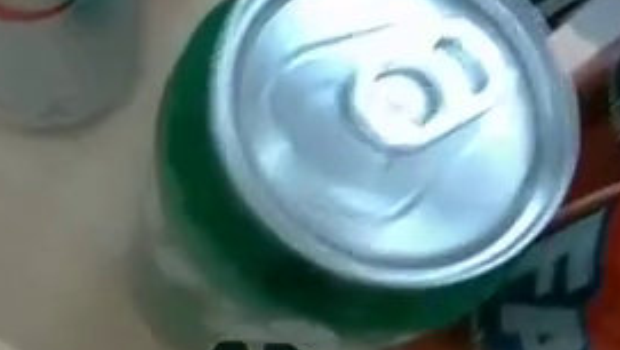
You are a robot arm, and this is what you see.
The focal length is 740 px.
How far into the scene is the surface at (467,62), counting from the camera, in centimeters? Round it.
about 12 centimeters
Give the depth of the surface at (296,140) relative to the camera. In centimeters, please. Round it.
about 10 centimeters
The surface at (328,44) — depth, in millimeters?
about 110 millimeters
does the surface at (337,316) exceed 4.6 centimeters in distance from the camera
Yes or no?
yes
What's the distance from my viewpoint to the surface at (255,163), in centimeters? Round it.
about 10 centimeters
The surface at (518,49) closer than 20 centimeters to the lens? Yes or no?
yes
